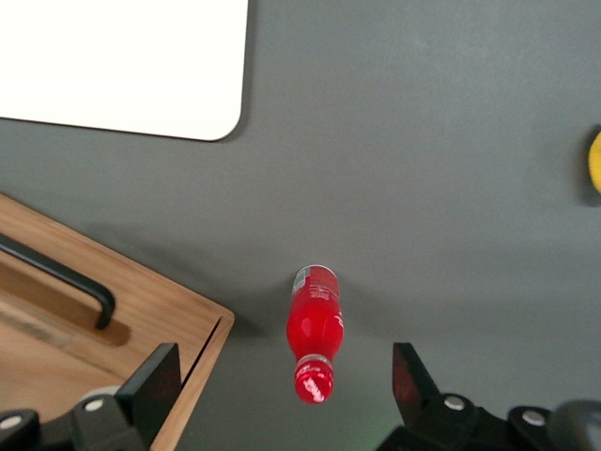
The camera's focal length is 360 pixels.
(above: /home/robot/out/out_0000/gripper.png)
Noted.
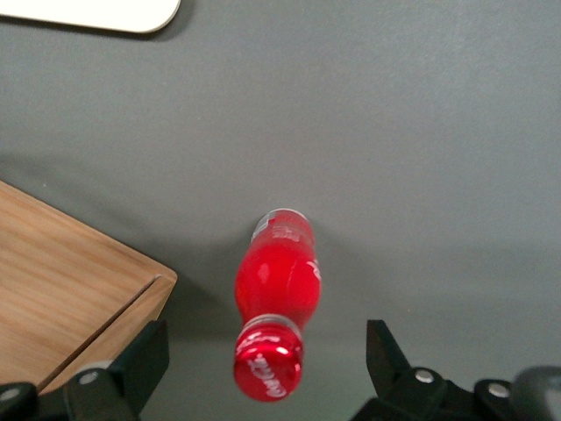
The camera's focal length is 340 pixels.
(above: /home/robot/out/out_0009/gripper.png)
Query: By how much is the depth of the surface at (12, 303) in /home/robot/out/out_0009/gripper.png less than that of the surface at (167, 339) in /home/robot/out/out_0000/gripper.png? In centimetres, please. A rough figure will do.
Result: 14 centimeters.
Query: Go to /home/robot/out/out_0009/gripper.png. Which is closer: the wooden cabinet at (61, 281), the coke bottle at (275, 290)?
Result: The coke bottle.
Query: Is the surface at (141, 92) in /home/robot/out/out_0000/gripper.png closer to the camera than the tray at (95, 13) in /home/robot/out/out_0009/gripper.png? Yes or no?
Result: No.
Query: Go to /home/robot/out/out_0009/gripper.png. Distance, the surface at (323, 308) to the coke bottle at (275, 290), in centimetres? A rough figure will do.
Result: 16 centimeters.
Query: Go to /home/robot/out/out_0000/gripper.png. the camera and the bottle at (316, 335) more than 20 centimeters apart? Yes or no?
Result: Yes.
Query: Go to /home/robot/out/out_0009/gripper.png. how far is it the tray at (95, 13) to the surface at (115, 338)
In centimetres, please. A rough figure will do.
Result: 25 centimeters.
